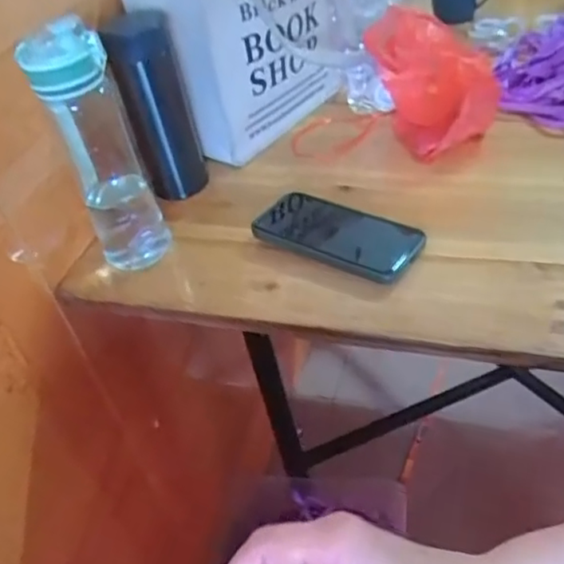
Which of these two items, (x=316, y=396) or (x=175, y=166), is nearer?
(x=175, y=166)

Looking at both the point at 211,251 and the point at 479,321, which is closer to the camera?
the point at 479,321

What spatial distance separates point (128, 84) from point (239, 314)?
270 mm

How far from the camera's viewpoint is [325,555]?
0.315m

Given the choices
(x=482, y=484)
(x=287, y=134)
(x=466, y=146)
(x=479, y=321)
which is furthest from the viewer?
(x=482, y=484)

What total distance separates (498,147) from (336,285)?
28.0 cm

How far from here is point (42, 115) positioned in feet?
1.966

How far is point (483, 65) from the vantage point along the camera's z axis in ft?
2.219

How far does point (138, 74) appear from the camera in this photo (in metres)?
0.644

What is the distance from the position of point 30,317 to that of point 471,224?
0.434 meters

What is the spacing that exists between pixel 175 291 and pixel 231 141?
0.775 feet

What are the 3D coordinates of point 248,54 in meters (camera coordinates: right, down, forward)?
(-0.038, -0.263, 0.717)

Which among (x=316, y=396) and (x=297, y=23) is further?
(x=316, y=396)

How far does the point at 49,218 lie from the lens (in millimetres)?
661

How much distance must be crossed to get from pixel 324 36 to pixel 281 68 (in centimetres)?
8.9

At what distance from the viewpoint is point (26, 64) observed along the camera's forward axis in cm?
51.3

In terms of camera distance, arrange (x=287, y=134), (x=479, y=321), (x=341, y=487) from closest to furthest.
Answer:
(x=479, y=321), (x=287, y=134), (x=341, y=487)

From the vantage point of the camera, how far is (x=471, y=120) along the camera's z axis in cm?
69.2

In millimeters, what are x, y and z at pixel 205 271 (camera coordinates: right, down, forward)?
(-75, -11, 632)

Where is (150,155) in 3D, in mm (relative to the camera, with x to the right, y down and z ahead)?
(-145, -141, 701)

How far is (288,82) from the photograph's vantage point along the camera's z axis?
30.54 inches

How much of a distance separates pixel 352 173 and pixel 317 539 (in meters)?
0.462

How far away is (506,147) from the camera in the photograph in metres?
0.696
